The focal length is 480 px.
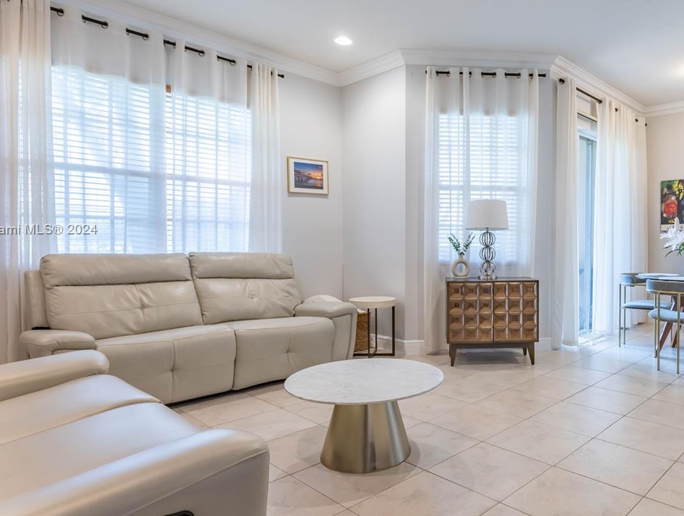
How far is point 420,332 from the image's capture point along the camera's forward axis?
15.0ft

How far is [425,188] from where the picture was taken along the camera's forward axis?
14.7 feet

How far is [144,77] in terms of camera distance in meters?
3.89

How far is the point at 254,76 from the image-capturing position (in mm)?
4422

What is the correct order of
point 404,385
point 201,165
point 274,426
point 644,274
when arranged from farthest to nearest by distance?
point 644,274 > point 201,165 > point 274,426 > point 404,385

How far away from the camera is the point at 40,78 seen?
343cm

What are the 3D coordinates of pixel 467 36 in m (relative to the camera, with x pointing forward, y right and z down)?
(4.00, 1.10, -1.94)

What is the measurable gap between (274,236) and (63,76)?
1.97 m

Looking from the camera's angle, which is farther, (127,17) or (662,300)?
(662,300)

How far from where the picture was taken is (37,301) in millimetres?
3361

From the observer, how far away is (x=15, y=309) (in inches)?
134

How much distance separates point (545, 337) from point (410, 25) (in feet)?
10.4

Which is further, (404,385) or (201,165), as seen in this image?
(201,165)

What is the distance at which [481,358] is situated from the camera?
174 inches

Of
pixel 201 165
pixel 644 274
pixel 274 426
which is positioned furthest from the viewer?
pixel 644 274

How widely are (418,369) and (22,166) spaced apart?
2858 millimetres

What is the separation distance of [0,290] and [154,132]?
1.48 m

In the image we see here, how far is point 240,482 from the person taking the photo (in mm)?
1290

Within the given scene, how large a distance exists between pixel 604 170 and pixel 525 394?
3.09 meters

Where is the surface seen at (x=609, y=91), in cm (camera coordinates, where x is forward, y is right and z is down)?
(513, 309, -192)

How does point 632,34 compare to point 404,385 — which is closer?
point 404,385

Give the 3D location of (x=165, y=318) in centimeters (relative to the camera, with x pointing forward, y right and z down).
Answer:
(367, -123, 42)

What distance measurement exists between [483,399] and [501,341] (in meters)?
1.02
